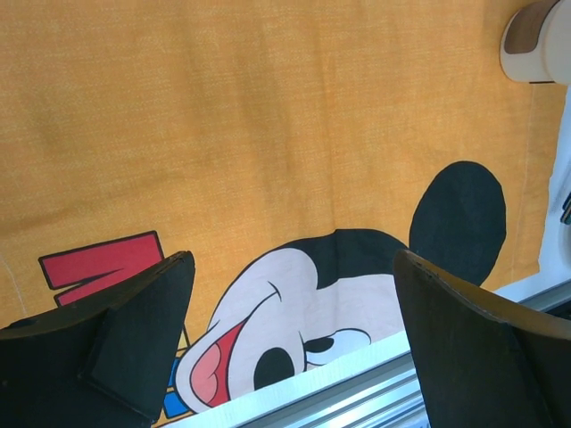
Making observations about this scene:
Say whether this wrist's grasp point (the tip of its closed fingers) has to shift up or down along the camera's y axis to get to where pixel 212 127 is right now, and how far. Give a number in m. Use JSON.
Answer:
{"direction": "up", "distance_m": 0.079}

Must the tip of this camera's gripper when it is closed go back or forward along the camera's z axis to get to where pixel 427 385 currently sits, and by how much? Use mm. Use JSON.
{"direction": "back", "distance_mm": 37}

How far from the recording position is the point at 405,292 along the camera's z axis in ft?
0.44

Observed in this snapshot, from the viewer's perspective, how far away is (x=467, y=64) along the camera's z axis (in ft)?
1.00

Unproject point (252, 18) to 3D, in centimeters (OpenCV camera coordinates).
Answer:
(-2.5, -12.9, 22.7)

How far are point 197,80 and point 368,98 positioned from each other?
13.2 centimetres

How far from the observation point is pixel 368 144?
290 millimetres

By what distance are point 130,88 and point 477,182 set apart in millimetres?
325

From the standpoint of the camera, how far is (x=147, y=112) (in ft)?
0.73

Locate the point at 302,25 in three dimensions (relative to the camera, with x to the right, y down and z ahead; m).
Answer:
(0.009, -0.131, 0.240)

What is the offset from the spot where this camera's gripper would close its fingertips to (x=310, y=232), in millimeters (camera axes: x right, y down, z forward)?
(17, -4, 144)

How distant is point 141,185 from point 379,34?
0.21 meters

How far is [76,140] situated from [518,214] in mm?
435

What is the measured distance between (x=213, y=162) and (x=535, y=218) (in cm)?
38.3

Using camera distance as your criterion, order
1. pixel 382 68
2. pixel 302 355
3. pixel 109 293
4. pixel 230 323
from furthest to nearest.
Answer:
pixel 302 355
pixel 230 323
pixel 382 68
pixel 109 293

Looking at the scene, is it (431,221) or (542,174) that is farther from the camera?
(542,174)

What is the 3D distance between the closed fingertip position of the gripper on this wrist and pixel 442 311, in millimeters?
66

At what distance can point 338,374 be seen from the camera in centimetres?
36.7

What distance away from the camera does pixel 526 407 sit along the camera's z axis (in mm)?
66

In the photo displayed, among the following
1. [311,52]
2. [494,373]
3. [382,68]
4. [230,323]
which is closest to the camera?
[494,373]

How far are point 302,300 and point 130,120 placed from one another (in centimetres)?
20.0

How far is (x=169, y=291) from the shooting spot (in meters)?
0.12

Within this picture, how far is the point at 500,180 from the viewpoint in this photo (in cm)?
36.6

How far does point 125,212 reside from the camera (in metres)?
0.23

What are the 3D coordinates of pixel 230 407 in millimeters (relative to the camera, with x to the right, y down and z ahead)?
(-56, 180, 323)

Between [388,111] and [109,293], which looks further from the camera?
[388,111]

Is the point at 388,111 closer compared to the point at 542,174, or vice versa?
the point at 388,111
